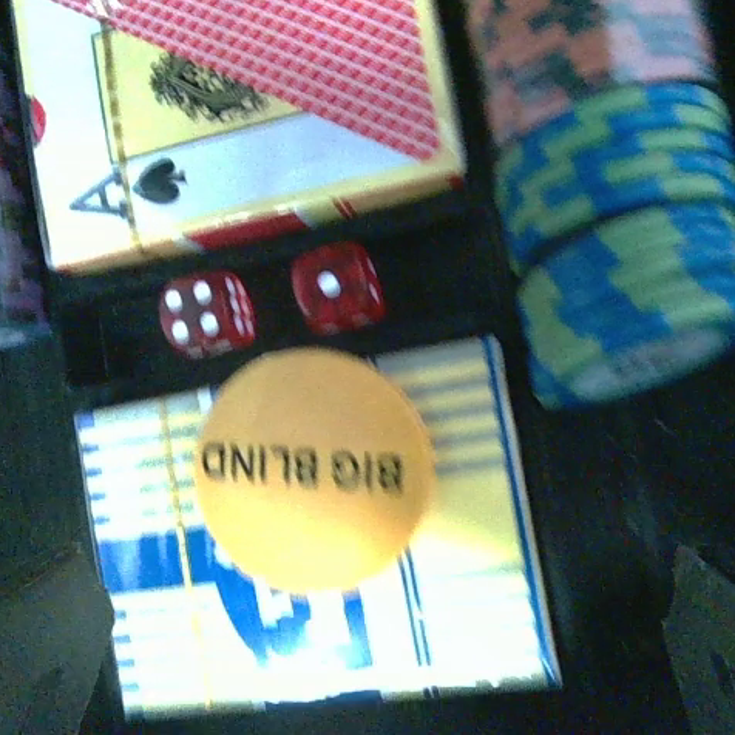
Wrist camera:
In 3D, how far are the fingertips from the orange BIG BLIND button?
2.8 centimetres
